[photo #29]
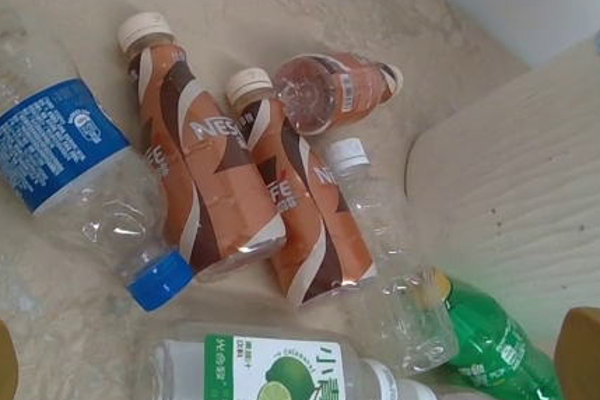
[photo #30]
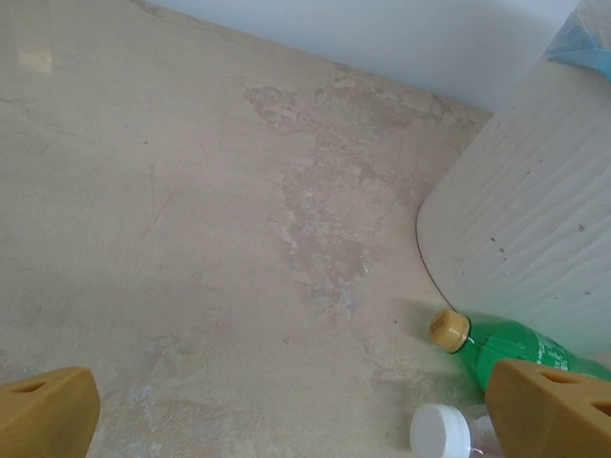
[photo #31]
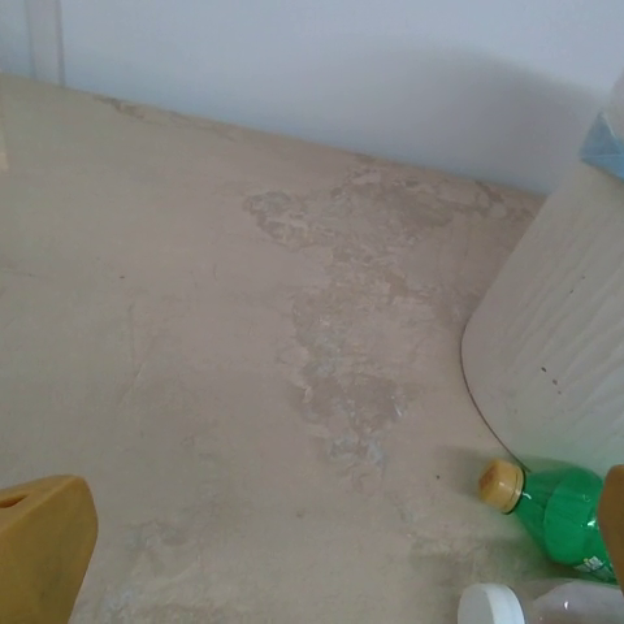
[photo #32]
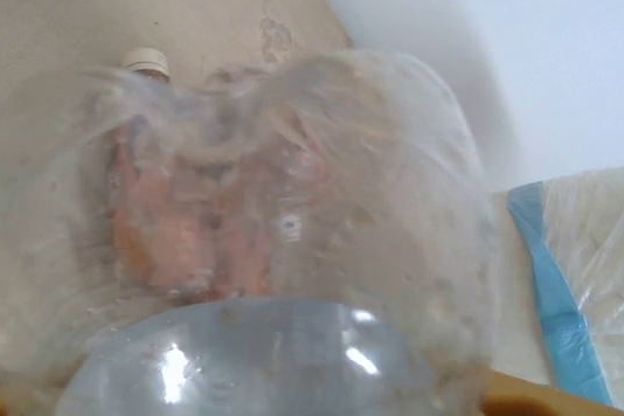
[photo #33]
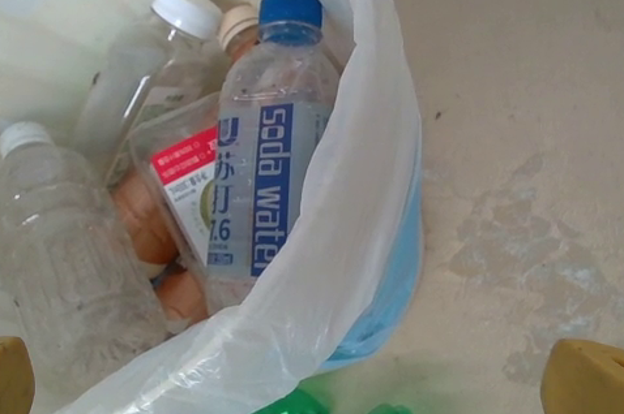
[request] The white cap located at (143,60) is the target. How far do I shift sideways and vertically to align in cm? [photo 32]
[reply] left: 7.2 cm, then up: 2.6 cm
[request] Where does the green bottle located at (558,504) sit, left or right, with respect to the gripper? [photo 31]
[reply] right
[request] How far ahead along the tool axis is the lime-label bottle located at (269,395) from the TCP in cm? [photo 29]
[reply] 12.1 cm
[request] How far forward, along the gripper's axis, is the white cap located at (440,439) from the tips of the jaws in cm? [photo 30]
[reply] 8.9 cm
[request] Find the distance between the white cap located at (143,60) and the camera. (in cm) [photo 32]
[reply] 30.8 cm
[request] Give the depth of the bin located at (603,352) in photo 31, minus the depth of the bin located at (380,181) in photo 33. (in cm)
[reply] 14.6 cm
